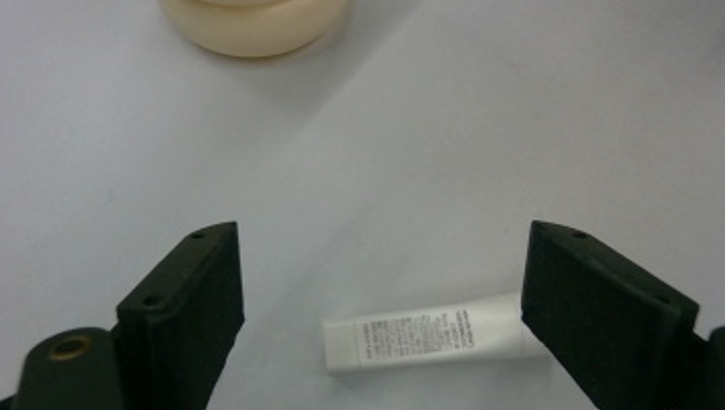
Q1. Report the depth value at the white tube located at <427, 336>.
1. 163 millimeters
2. 80 millimeters
A1. 1

Q2. How much extra depth does the point at <594, 35> have over the point at <57, 202>?
1. 76 millimeters
2. 47 millimeters
A2. 2

Q3. Tell me the distance from the viewpoint to the point at <721, 209>.
1. 211 millimeters
2. 303 millimeters
3. 146 millimeters
A3. 1

Q4. Distance of the point at <172, 352> from the lens?
1. 114 millimeters
2. 67 millimeters
A4. 2

